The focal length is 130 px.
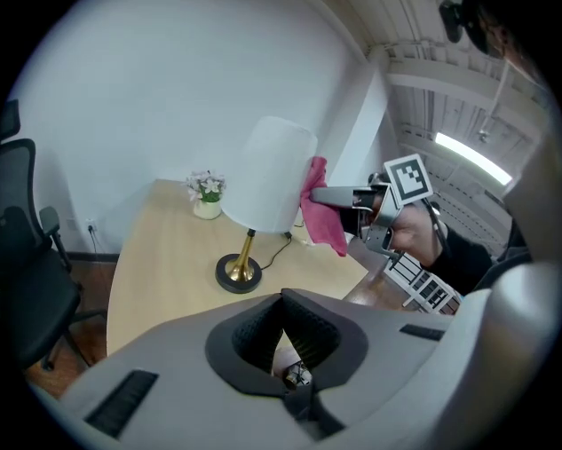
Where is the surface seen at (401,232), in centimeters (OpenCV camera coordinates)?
(19.6, 1.3, 17.4)

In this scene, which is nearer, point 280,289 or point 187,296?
point 187,296

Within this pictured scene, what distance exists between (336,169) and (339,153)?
160 millimetres

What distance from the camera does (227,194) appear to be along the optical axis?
0.721ft

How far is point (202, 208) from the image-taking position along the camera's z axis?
0.503 meters

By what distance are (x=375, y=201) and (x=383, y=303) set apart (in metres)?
2.514

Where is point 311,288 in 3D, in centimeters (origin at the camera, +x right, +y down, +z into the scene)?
(10.4, 21.8, 43.1)

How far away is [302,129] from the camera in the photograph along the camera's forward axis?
0.175 m

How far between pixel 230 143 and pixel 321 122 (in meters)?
0.917

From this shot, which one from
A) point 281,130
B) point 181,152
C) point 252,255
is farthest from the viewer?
point 181,152

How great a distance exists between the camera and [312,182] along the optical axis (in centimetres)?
22.7

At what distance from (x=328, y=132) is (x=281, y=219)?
4.767 ft

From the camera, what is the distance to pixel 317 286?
17.70 inches

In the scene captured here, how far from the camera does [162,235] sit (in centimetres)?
35.5

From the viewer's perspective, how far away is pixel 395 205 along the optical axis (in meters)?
0.153

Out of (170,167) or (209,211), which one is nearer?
(209,211)

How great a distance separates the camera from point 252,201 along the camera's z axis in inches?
7.96

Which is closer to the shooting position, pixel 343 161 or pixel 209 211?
pixel 209 211

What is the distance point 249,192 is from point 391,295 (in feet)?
10.061

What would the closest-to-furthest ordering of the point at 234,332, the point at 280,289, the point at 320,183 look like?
the point at 234,332 < the point at 320,183 < the point at 280,289

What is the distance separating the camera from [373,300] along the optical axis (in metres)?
1.681

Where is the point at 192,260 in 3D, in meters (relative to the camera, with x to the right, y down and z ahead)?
(-0.256, 0.103, 0.338)

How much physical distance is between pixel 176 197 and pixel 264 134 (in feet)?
2.127
